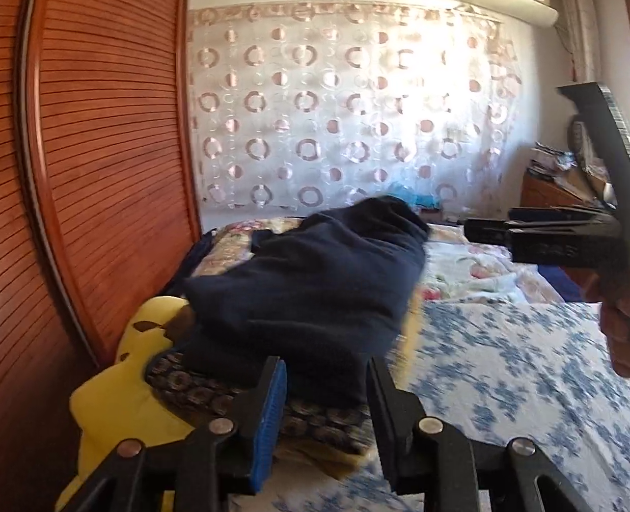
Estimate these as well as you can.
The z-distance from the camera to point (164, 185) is 94.4 cm.
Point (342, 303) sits 22.7 cm from the camera.
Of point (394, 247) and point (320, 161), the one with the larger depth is point (320, 161).
